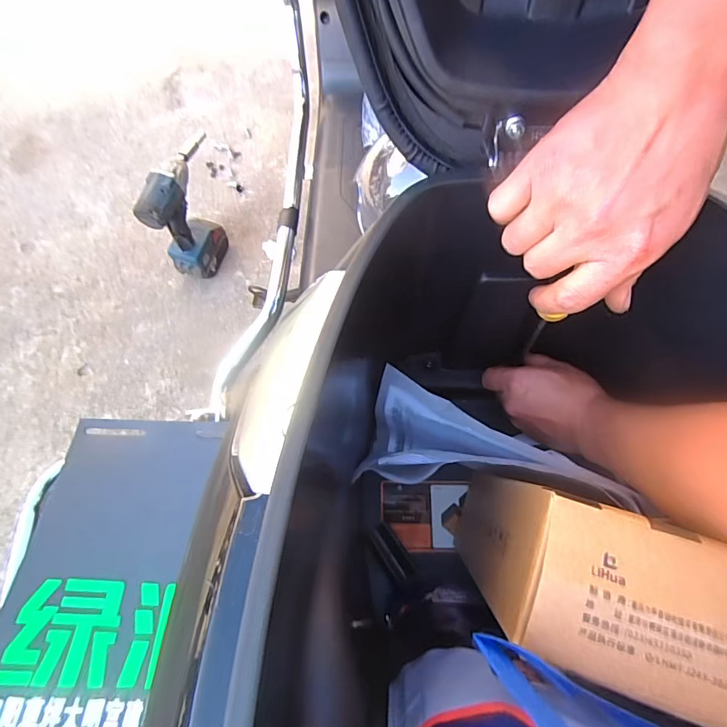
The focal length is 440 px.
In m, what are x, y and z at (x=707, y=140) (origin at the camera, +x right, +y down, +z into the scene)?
(0.171, -0.111, 0.220)

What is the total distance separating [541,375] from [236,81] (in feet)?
3.556

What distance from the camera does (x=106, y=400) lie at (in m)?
0.873

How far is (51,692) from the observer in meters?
0.355

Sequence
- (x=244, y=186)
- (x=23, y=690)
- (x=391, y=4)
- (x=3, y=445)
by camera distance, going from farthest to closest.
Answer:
(x=244, y=186) > (x=3, y=445) > (x=23, y=690) > (x=391, y=4)

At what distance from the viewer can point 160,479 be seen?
43.0 cm

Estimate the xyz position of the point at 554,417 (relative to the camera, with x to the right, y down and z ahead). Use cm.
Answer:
(17.4, 4.9, 40.2)

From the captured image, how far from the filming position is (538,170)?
24.6cm

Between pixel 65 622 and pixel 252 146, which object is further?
pixel 252 146

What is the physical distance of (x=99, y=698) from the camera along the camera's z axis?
0.357 m

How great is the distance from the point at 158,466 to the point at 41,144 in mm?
1053

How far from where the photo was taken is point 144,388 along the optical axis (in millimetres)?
886

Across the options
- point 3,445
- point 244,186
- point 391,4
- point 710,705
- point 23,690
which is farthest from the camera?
point 244,186

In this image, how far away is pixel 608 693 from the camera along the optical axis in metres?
0.208

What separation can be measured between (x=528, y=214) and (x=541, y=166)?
26 mm

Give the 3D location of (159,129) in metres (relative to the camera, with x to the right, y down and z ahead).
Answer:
(-0.489, -0.561, 1.061)

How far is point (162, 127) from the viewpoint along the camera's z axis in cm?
106.3

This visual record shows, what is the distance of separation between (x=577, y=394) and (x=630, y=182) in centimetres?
21.5

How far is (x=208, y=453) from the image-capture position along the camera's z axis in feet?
1.410

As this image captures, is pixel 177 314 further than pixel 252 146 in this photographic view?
No

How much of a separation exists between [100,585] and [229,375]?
0.233 m

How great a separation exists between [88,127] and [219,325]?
63.0 centimetres

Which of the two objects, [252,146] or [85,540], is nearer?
[85,540]
